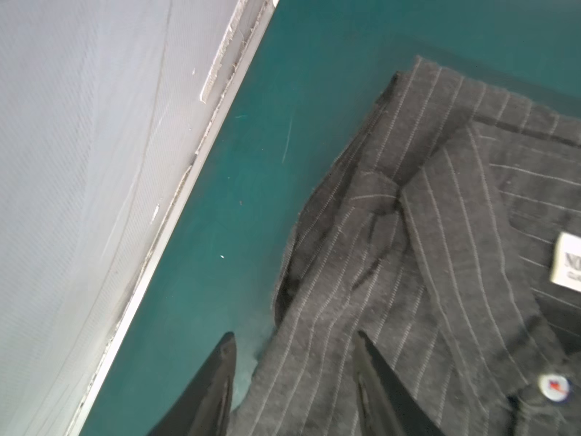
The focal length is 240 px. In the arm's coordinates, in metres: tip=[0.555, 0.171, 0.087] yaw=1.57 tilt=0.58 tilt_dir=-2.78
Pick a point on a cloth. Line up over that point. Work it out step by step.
Cloth: pixel (439, 264)
Where the gripper would land: (316, 303)
Offset right in the image ≈ 0.071 m
Offset up in the image ≈ 0.027 m
Image right, in the arm's axes = (cos(yaw), sin(yaw)) = (cos(1.57), sin(1.57)) = (0.001, 1.000)
Image up, in the arm's axes = (-sin(yaw), cos(yaw)) = (-1.000, 0.001)
Move = offset right × image right + offset up × image up = 0.071 × (0.001, 1.000) + 0.027 × (-1.000, 0.001) = (-0.027, 0.071) m
Target = tip + move = (0.555, 0.171) + (-0.027, 0.071) = (0.528, 0.242) m
Distance to move = √((-0.027)² + 0.071²) = 0.076 m
Lined up before moving (within 0.02 m)? 0.076 ≥ 0.02, so no
